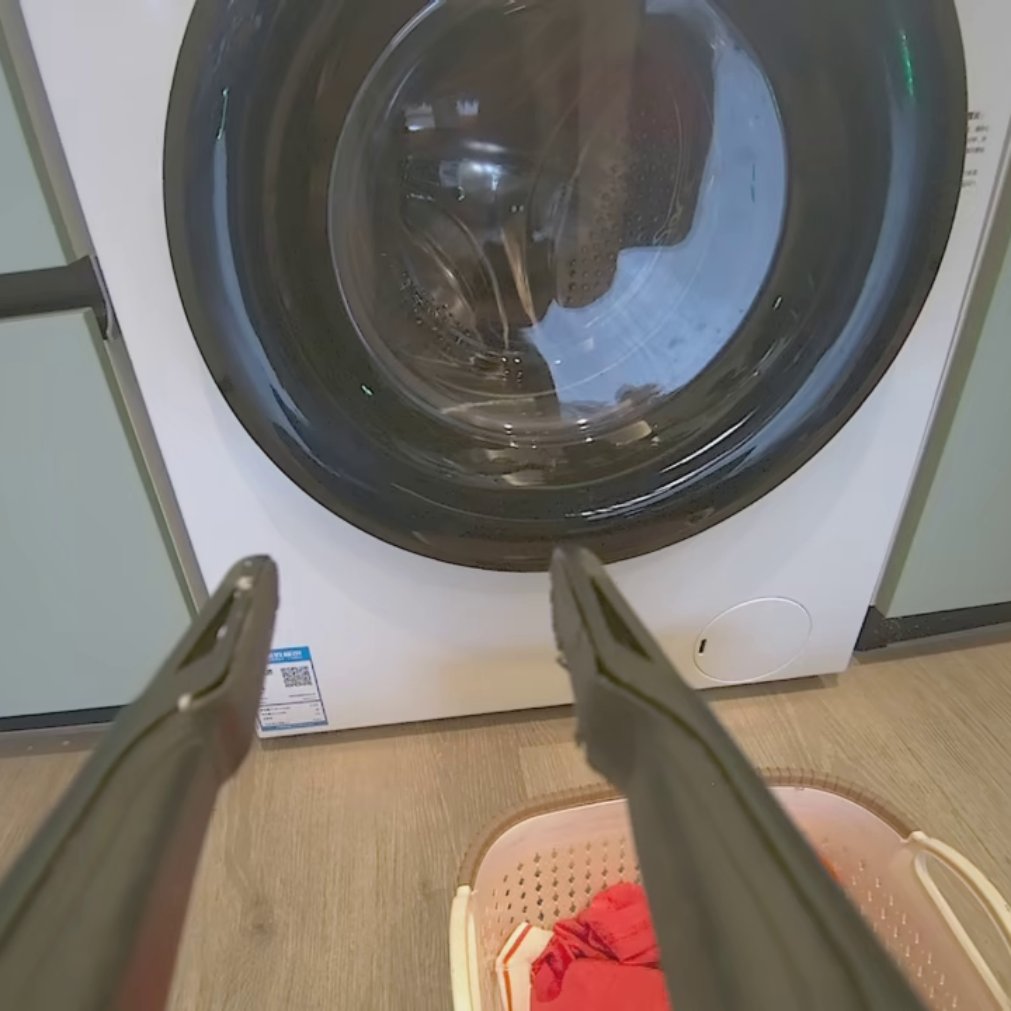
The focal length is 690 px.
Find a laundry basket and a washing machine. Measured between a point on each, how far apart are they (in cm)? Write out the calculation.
Laundry basket: pixel (558, 854), depth ≈ 48.7 cm
Washing machine: pixel (539, 247), depth ≈ 47.7 cm
Gap across the image ≈ 42.8 cm
Depth gap = 48.7 - 47.7 = 1.0 cm
Distance = sqrt(gap across the image^2 + depth gap^2) = sqrt(42.8^2 + 1.0^2) = 42.8 cm
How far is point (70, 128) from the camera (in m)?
0.392
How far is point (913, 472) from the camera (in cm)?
57.3
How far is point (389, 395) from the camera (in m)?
0.504
